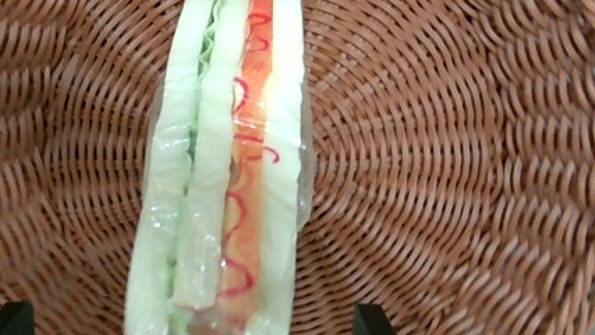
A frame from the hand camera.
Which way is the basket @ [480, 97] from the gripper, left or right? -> right
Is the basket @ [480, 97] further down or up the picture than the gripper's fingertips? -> up
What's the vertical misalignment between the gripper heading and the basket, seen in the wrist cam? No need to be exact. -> 6 cm up
